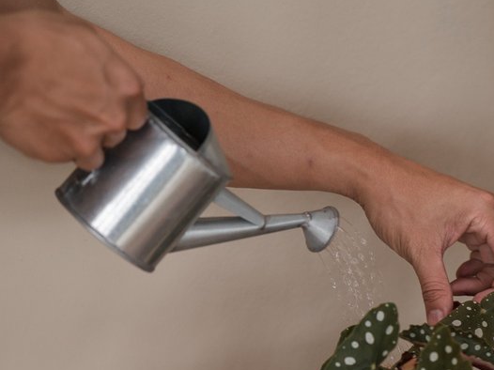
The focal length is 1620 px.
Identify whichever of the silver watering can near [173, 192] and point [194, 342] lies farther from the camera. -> point [194, 342]
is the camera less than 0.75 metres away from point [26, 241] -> no
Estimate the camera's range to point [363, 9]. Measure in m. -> 1.75 metres
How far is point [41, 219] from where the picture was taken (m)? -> 1.65 metres
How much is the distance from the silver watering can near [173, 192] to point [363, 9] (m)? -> 0.59 metres
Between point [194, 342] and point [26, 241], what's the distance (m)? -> 0.22 metres
